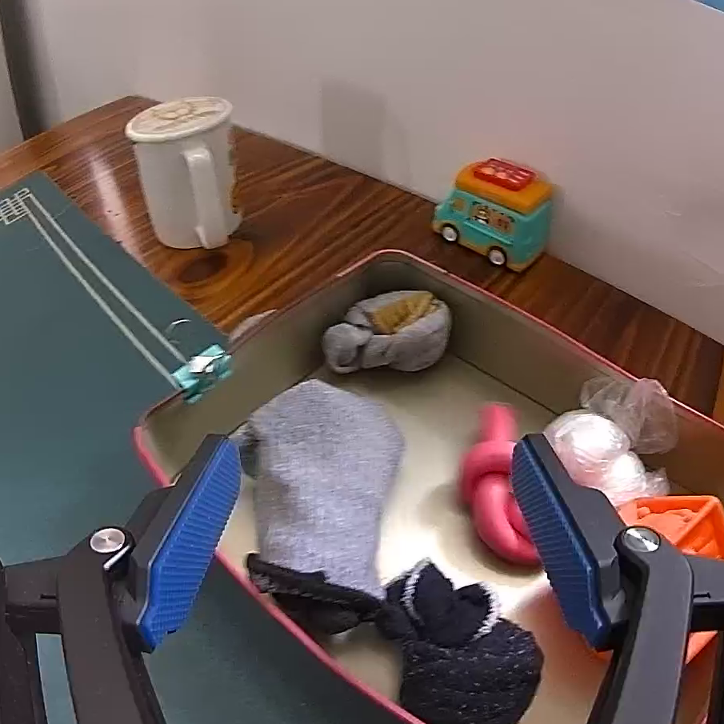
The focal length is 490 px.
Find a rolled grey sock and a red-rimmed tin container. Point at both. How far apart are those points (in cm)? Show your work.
Rolled grey sock: at (389, 342), depth ≈ 25.5 cm
Red-rimmed tin container: at (542, 356), depth ≈ 24.2 cm
Offset in the image plane ≈ 7.9 cm
Depth offset = 25.5 - 24.2 = 1.3 cm
Distance = sqrt(offset in the image plane^2 + depth offset^2) = sqrt(7.9^2 + 1.3^2) = 8.0 cm
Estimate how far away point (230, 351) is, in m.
0.210
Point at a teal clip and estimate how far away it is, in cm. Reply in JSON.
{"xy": [205, 370], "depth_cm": 20.0}
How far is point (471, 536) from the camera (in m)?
0.208
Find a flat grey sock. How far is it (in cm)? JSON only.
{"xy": [329, 470], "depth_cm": 17.0}
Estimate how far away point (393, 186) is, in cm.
44.9
